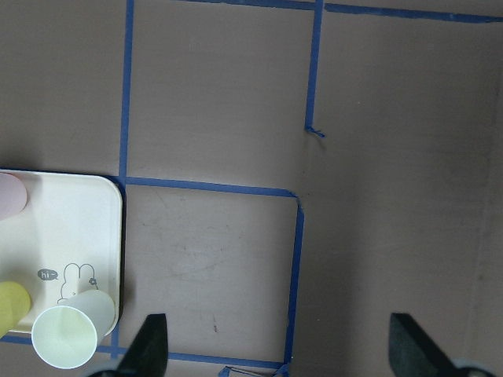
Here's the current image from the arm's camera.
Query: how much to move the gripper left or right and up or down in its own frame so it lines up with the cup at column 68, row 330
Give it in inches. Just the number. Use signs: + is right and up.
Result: (-10.2, -6.4)
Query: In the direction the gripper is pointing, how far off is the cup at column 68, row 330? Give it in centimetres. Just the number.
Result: 30.1
